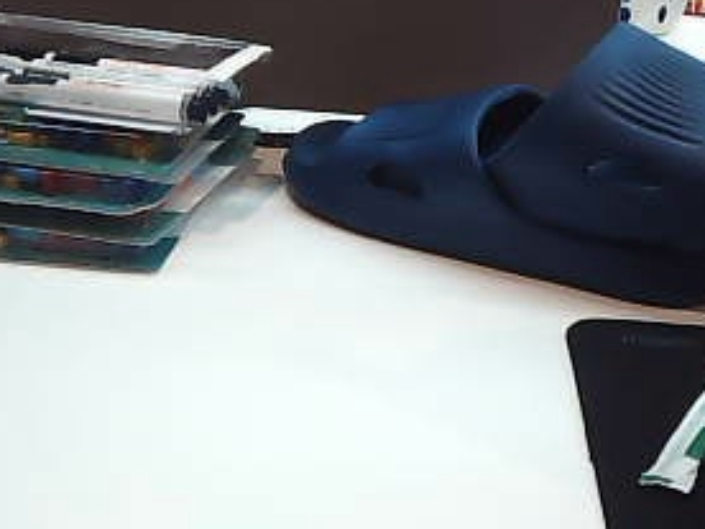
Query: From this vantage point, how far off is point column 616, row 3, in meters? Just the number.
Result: 0.736
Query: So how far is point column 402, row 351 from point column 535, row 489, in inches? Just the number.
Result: 4.6
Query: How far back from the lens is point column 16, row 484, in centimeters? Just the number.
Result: 41.1
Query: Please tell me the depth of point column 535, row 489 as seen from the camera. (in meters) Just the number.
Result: 0.416
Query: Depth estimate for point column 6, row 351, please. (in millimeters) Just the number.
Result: 502
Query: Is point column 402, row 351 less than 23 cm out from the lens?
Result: no
